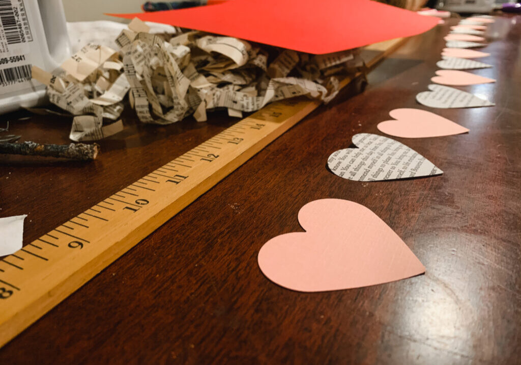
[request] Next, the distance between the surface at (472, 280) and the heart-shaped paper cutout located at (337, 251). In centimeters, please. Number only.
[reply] 3.3
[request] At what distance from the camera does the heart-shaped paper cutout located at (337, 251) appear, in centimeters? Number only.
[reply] 12.2
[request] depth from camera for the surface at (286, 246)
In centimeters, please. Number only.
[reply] 12.4
